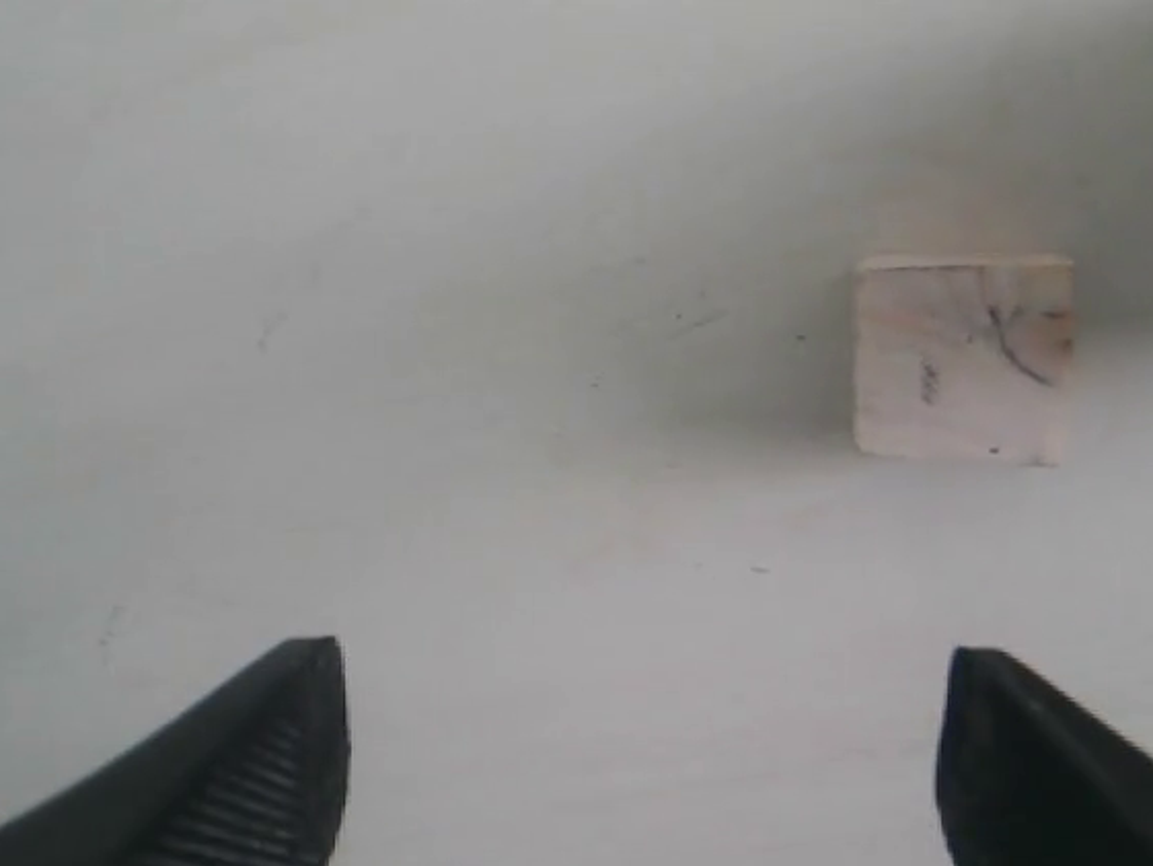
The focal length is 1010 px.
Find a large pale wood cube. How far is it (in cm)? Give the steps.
Pixel: (964, 338)
Edges: (856, 359), (1069, 359)
Size in the image = 1069 − 856 = 213 px
Real size ≈ 3.9 cm
Depth = focal length × real size ÷ size in the image = 1010 × 3.9 ÷ 213 = 18.5 cm
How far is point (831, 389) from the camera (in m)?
0.245
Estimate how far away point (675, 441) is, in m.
0.259
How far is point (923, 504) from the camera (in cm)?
24.5
